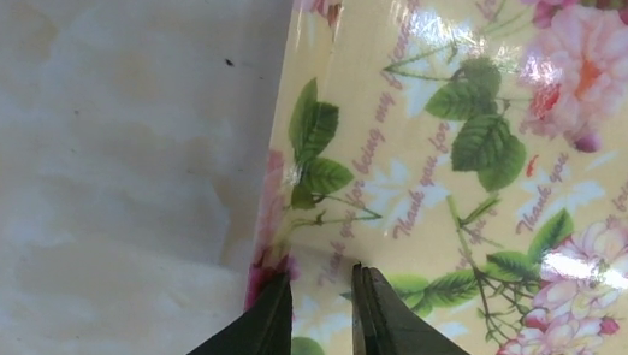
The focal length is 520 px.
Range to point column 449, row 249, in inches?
About 5.9 in.
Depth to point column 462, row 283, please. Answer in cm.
About 15.6 cm.
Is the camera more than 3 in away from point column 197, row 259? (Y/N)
Y.
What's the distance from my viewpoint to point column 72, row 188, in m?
About 0.136 m.
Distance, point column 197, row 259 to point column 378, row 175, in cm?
About 5.6 cm.
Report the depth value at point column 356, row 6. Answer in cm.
About 12.0 cm.
